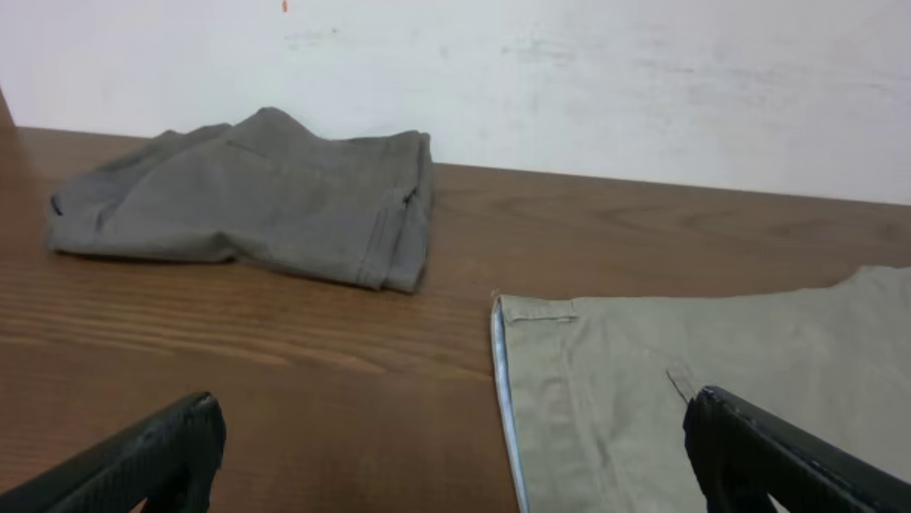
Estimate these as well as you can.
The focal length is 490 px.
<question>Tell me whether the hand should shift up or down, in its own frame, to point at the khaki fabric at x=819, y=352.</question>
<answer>down</answer>
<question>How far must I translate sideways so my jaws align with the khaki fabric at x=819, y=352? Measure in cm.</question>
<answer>right by 27.5 centimeters</answer>
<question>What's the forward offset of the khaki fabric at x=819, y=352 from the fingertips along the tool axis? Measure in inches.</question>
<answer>8.8 inches</answer>
